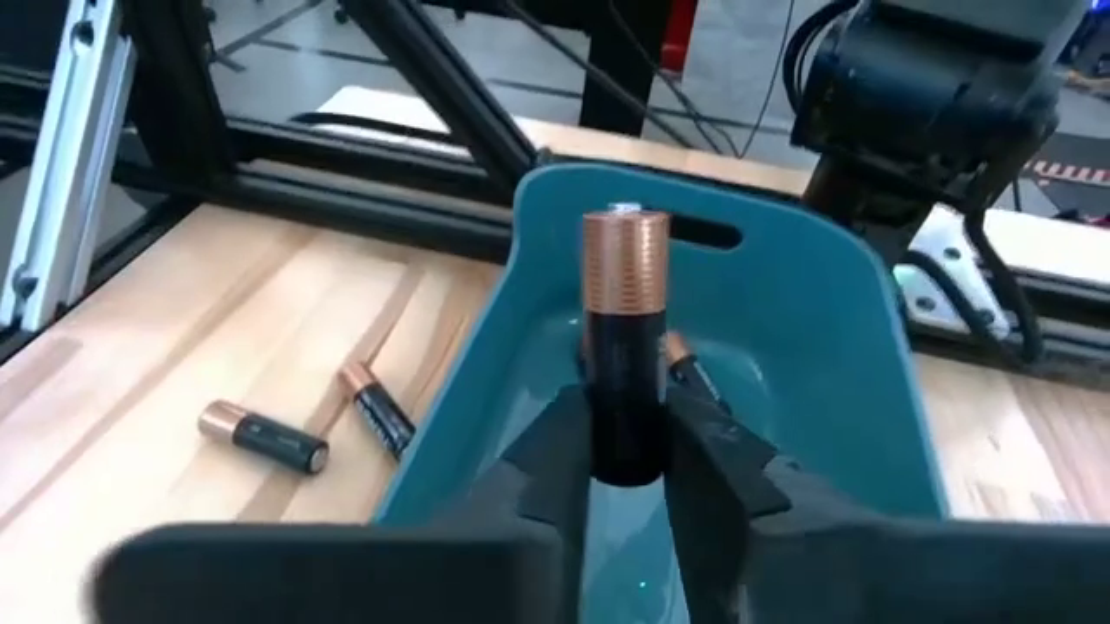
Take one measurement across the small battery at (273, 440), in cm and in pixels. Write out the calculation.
True size ≈ 5.4 cm
Endpoints: (201, 412), (327, 461)
Size in the image = √((327 − 201)² + (461 − 412)²) = 135 px
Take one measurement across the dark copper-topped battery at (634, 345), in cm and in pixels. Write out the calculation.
True size ≈ 1.3 cm
Endpoints: (584, 345), (663, 346)
Size in the image = √((663 − 584)² + (346 − 345)²) = 79 px
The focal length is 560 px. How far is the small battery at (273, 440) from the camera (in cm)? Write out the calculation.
Depth = focal length × true size / size in the image = 560 × 5.4 / 135 = 22.4 cm
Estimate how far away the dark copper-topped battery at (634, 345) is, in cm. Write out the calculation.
Depth = focal length × true size / size in the image = 560 × 1.3 / 79 = 9.2 cm
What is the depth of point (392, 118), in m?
0.394
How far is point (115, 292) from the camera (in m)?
0.268
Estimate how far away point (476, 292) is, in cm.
29.4
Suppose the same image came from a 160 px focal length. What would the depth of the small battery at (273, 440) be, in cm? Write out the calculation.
Depth = focal length × true size / size in the image = 160 × 5.4 / 135 = 6.4 cm
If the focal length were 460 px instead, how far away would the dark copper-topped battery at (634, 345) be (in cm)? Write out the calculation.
Depth = focal length × true size / size in the image = 460 × 1.3 / 79 = 7.6 cm
